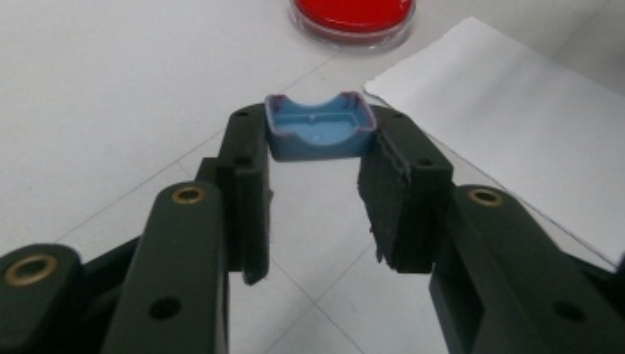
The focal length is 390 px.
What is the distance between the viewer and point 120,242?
0.158m

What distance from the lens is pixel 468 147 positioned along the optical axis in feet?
0.662

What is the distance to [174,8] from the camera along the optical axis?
0.248m

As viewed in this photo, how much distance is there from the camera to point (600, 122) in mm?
220

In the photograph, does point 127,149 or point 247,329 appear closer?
point 247,329

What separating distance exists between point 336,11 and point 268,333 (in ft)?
0.614

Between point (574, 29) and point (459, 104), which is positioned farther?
point (574, 29)

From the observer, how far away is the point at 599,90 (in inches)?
9.23

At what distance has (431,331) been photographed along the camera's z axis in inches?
5.89

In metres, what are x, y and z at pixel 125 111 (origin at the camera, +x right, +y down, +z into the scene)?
(-0.098, -0.034, 0.197)

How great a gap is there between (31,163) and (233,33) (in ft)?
0.439

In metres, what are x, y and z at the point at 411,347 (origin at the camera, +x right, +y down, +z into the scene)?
(0.036, 0.063, 0.146)

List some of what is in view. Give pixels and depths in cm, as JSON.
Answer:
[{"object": "small blue cap", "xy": [320, 127], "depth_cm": 8.6}]

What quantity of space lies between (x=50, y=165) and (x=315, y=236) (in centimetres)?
12.9

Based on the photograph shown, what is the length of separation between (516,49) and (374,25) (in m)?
0.095

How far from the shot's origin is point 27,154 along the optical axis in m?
0.177

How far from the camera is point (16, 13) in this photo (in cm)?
23.4

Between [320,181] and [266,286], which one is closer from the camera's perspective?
[266,286]
